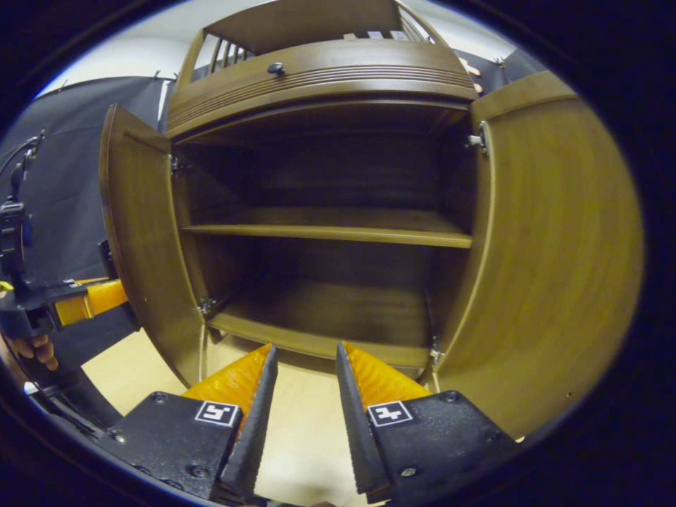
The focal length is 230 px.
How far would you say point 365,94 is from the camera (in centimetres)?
22.7

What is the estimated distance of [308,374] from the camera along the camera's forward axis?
45.2cm

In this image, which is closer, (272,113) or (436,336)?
(272,113)

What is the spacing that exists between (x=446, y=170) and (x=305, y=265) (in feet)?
1.705

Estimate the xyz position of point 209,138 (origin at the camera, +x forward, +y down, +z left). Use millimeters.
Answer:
(352, -274, 252)

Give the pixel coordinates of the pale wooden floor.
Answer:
(305, 436)

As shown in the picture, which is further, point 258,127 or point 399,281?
point 399,281

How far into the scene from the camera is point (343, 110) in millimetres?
276

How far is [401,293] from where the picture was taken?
659 mm

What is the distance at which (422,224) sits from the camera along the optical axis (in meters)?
0.364

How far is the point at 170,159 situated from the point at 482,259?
56.0 cm

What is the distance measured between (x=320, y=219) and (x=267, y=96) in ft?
0.863

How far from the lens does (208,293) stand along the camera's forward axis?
48.0cm

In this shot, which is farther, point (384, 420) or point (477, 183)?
point (477, 183)

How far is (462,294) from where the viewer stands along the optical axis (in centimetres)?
30.0

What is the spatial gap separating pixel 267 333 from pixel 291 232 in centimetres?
29.5

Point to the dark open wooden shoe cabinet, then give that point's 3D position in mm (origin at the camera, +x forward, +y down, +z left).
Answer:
(333,232), at (318, -33, 6)

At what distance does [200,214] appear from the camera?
0.431 metres

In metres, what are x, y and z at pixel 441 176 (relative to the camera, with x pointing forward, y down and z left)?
(0.479, -0.209, -0.257)
